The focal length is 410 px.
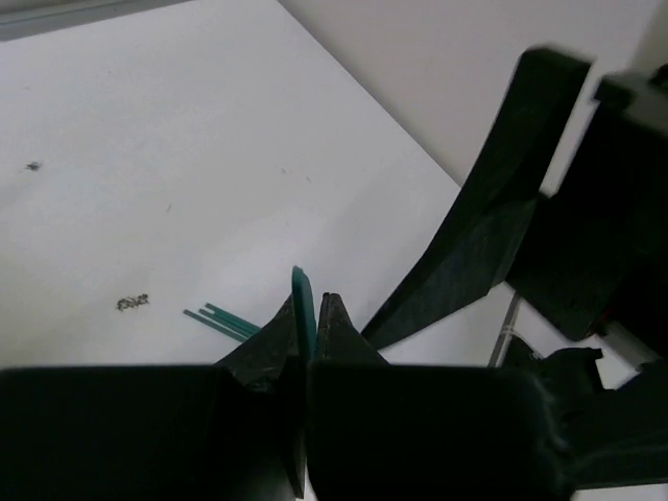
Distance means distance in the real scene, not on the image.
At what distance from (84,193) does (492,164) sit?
41.0 cm

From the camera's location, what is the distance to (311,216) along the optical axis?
1.793ft

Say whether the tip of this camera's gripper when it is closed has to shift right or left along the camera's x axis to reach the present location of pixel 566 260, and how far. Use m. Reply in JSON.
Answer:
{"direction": "right", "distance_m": 0.095}

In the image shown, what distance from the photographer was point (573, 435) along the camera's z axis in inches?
4.23

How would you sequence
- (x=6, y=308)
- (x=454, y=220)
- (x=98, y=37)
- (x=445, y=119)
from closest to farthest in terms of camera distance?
(x=454, y=220)
(x=6, y=308)
(x=98, y=37)
(x=445, y=119)

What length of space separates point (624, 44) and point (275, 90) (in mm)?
475

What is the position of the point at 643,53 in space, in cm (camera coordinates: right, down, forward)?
(39.6, -25.7, 52.0)

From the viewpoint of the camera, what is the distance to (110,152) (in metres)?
0.44

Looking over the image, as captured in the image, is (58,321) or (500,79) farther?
(500,79)

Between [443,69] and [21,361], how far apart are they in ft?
2.18

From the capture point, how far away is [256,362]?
0.08m

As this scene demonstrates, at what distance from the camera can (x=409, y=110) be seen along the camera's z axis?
2.392ft

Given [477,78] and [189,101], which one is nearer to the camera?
[189,101]

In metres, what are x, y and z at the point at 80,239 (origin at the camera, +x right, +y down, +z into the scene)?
(-0.243, -0.014, 0.390)

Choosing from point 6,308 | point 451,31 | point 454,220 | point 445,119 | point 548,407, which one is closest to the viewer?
point 548,407

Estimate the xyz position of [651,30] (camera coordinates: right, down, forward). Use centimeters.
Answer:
(39.4, -27.7, 50.5)

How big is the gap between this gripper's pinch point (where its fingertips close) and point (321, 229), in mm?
398

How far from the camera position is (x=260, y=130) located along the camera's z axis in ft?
1.86

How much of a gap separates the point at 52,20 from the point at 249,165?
28.8 centimetres

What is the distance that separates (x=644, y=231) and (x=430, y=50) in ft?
2.02

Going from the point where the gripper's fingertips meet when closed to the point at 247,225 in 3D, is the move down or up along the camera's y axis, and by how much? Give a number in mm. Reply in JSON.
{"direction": "up", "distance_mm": 50}

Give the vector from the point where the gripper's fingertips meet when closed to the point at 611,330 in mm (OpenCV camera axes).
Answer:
(112, 13, 6)

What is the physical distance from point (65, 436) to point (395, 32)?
74.9 centimetres

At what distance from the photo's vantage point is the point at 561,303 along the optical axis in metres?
0.16

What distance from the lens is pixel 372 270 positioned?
0.56 meters

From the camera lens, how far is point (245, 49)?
0.63 m
